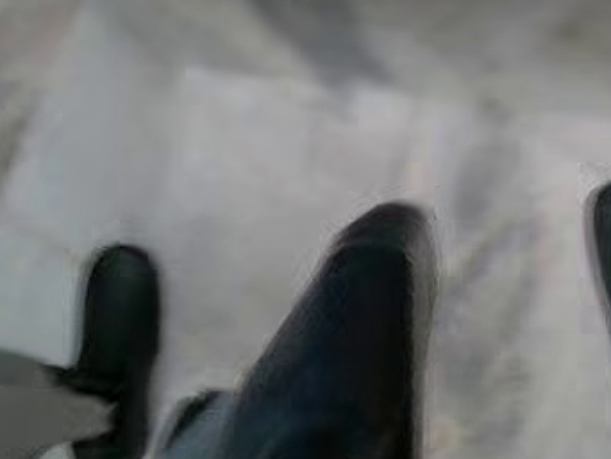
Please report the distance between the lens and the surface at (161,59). It's roughly 0.666 m from the lens.
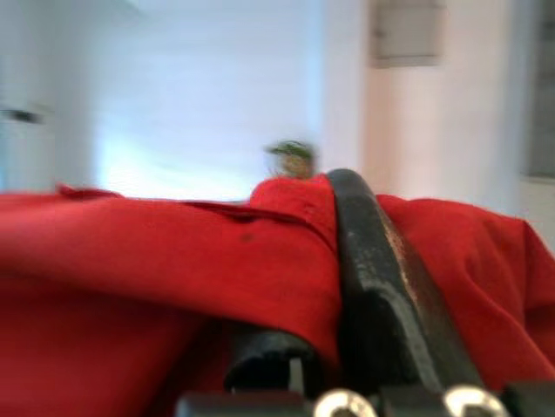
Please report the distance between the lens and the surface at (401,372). It's roughly 0.068 m from the lens.
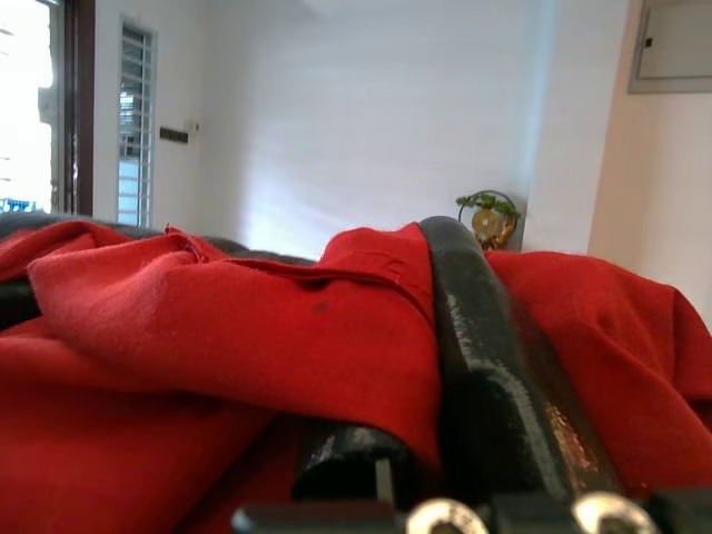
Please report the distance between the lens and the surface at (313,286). It's roughly 0.065 m from the lens.
